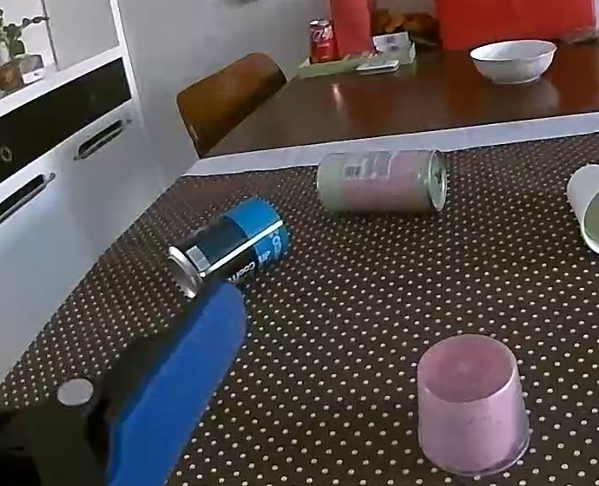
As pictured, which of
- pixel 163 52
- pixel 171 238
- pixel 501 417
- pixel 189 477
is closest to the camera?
pixel 501 417

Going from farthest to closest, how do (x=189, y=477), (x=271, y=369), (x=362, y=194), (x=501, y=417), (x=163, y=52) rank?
(x=163, y=52) > (x=362, y=194) > (x=271, y=369) > (x=189, y=477) > (x=501, y=417)

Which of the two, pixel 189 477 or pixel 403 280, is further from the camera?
pixel 403 280

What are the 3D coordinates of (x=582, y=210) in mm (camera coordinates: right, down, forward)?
(240, -22, 413)

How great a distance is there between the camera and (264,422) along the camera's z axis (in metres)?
0.389

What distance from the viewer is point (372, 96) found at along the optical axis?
1055 millimetres

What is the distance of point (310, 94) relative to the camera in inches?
46.21

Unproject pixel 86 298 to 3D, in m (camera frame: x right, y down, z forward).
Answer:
(-0.254, 0.074, 0.597)

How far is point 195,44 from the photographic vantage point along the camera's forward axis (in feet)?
5.578

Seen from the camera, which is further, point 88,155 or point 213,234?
point 88,155

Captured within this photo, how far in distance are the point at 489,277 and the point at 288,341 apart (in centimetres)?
18.7

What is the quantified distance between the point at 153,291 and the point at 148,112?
145.2 centimetres

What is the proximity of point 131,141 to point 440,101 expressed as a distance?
1250 millimetres

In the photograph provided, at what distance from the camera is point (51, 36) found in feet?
5.983

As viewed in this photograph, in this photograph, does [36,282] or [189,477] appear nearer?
[189,477]

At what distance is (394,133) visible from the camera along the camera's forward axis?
83.9cm

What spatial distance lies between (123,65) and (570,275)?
5.683 ft

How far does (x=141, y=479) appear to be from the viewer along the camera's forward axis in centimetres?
8.4

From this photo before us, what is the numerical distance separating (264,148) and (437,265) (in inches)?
19.32

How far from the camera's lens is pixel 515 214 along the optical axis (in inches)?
21.16

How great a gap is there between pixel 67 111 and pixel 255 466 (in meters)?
1.457

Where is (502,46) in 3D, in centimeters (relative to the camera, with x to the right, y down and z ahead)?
(41.9, -41.2, 101.1)

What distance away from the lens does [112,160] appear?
1.737 metres
